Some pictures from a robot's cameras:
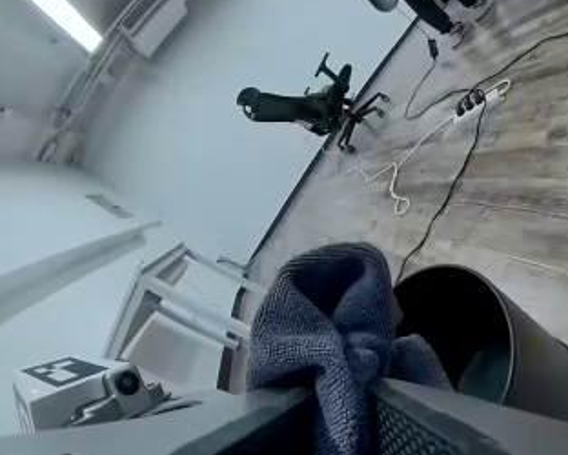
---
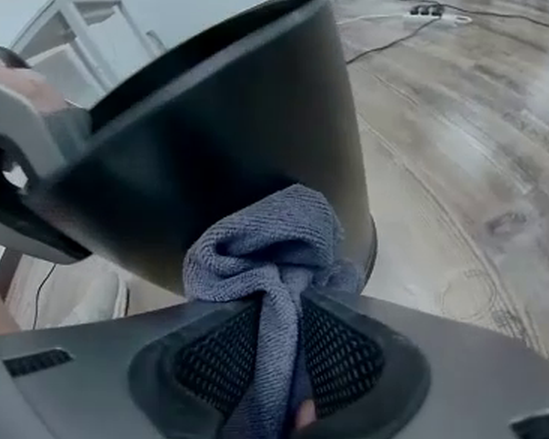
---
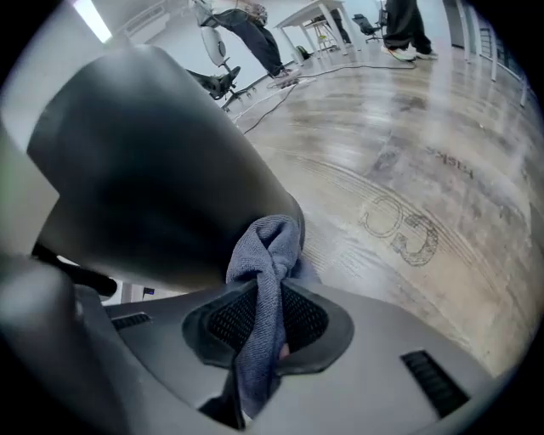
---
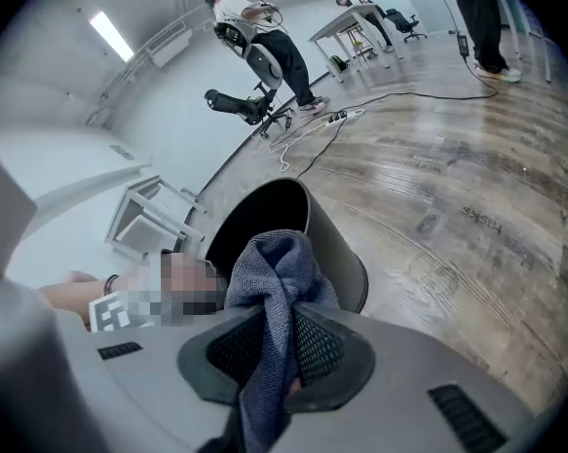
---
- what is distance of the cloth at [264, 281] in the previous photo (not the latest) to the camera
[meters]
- ~0.09 meters
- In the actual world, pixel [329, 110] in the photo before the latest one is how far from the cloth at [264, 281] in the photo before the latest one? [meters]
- ~0.47 meters
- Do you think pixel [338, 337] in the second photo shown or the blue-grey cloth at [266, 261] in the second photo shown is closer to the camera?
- pixel [338, 337] in the second photo shown
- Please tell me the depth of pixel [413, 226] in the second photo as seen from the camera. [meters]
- ~0.25 meters
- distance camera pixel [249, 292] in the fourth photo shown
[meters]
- ~0.10 meters
